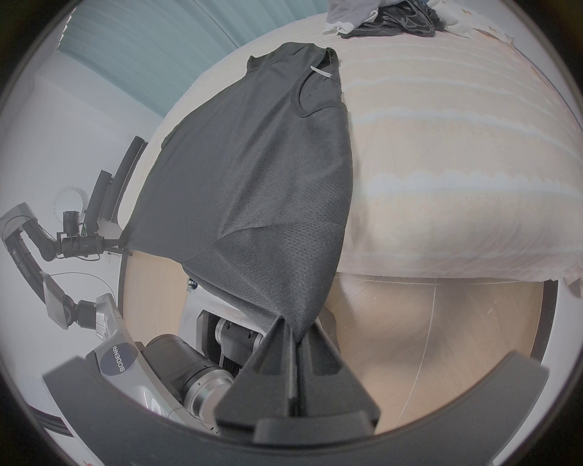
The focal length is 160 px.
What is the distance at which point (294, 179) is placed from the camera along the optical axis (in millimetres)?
153

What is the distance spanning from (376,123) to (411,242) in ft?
0.380

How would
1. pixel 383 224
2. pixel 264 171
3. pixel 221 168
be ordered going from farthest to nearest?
pixel 221 168 > pixel 264 171 > pixel 383 224

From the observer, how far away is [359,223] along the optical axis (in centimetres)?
12.0

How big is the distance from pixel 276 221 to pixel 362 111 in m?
0.149

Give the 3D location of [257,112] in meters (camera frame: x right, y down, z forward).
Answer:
(-0.051, -0.186, 0.202)

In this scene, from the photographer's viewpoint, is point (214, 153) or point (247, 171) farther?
point (214, 153)

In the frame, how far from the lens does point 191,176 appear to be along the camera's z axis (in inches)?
10.09

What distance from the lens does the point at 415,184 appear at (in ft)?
0.321

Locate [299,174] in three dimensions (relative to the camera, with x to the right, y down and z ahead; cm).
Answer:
(0.8, -5.8, 15.0)

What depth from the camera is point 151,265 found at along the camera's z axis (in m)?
1.139

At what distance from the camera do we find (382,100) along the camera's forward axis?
0.124m

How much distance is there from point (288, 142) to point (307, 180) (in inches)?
2.52

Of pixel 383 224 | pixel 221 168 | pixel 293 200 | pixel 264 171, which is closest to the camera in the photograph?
pixel 383 224

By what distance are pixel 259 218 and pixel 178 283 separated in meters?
1.063

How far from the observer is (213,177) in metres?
0.224

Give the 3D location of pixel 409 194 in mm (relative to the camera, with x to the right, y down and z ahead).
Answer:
(90, -30, 100)

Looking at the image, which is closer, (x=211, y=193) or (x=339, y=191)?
(x=339, y=191)

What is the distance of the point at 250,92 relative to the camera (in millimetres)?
234

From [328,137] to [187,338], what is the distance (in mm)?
628

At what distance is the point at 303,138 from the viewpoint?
0.155 meters

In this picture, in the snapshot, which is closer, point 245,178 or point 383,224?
point 383,224

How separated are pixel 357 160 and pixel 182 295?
1.121m
